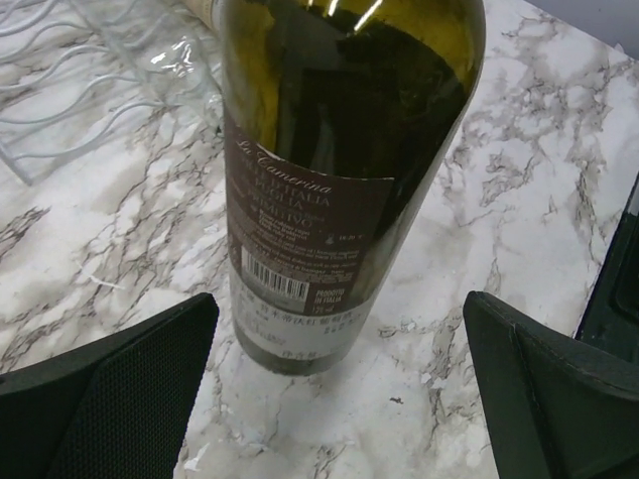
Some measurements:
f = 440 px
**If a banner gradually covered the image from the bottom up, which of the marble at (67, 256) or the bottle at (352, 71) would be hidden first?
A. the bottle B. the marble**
B.

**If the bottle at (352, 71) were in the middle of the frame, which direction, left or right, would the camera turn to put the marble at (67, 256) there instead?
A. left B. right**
A.

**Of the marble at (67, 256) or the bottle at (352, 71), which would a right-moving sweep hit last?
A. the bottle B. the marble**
A.

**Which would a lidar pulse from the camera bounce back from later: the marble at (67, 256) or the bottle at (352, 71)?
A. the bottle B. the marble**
B.

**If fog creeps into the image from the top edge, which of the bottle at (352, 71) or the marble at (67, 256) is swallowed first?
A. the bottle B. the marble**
A.

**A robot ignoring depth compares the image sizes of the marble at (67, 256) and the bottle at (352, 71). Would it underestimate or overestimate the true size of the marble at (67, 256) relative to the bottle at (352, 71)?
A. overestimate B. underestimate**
B.

